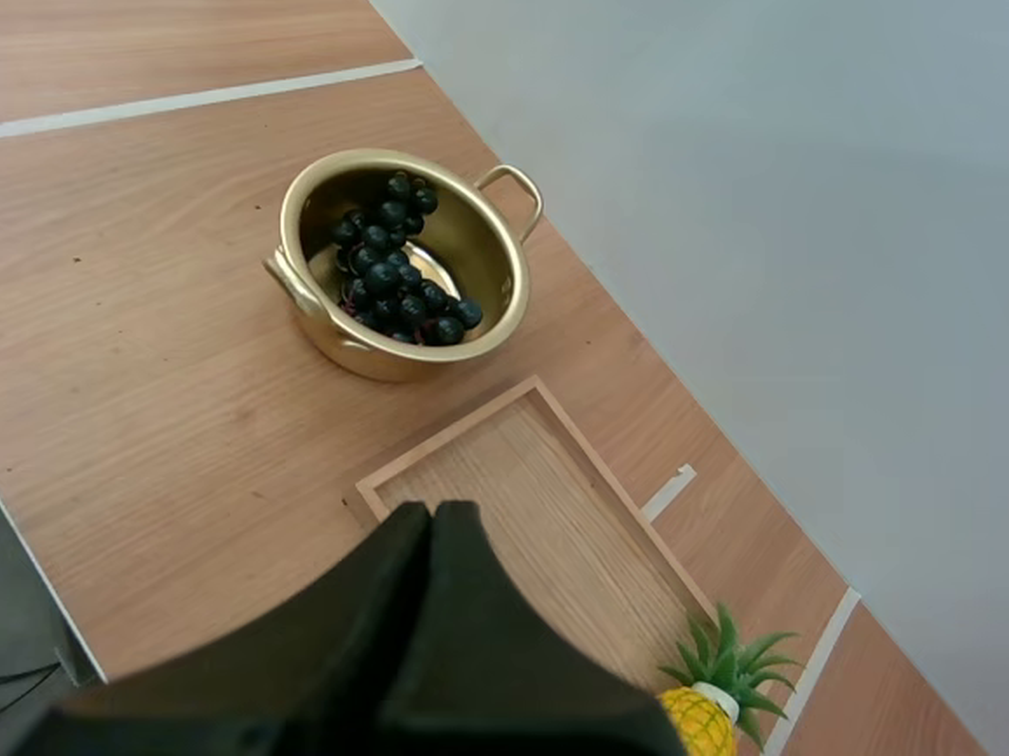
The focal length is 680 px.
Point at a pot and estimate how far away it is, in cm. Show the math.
Position in the image: (467, 249)
Endpoints: (385, 381), (413, 158)
Apparent size = √((413 − 385)² + (381 − 158)²) = 225 px
Physical size ≈ 15.8 cm
Depth = focal length × physical size / apparent size = 680 × 15.8 / 225 = 47.8 cm
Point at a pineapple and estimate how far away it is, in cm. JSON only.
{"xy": [715, 699], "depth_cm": 37.7}
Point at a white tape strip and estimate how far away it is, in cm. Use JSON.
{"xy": [220, 94], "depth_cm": 51.7}
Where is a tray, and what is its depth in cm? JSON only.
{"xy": [581, 551], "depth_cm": 44.4}
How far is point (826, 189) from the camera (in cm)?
44.5
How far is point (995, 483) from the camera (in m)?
0.444
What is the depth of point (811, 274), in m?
0.475
